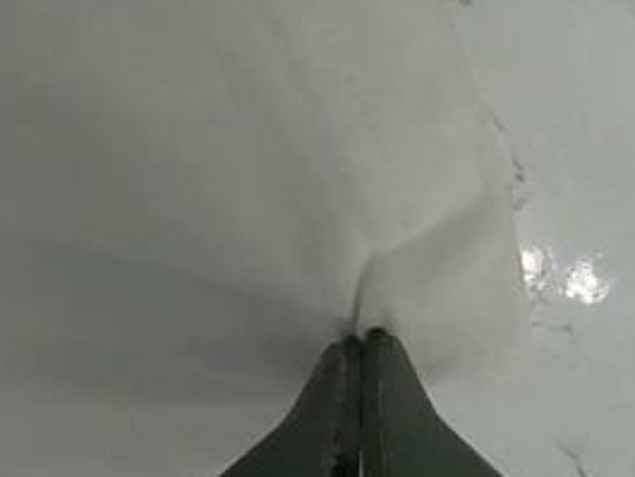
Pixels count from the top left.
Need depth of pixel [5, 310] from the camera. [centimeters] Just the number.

14.5

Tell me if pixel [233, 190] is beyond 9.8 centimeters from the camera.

yes

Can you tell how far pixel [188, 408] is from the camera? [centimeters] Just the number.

15.4

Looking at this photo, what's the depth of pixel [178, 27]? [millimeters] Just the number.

131

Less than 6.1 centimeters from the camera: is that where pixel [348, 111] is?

no

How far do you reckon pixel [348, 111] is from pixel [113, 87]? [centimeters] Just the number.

3.3

